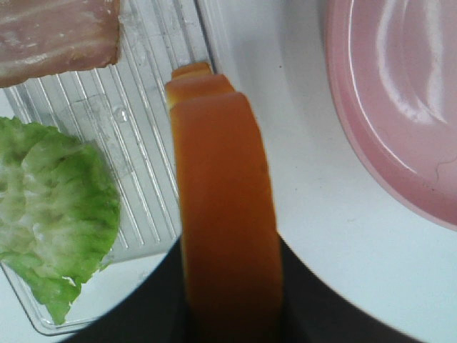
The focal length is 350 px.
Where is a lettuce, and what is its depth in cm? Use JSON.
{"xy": [59, 196], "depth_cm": 20.4}
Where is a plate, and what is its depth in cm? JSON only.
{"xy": [393, 48], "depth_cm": 17.5}
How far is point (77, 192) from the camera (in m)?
0.207
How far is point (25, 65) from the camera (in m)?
0.189
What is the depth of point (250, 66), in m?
0.188
